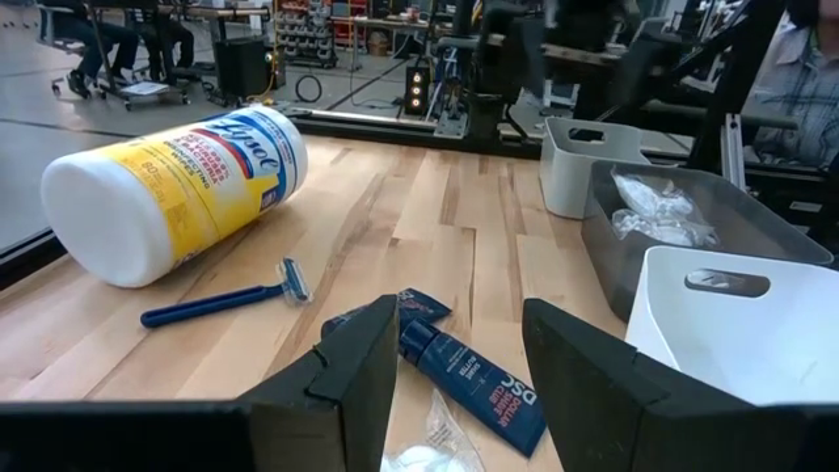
Input: What about the tube located at (467,386), within 3.3 inches of the jaw tips?
Output: No.
Input: how far is the large yellow-and-white canister located at (171,184) away from the gripper tips
Measure in inches. Just the number.
Output: 11.3
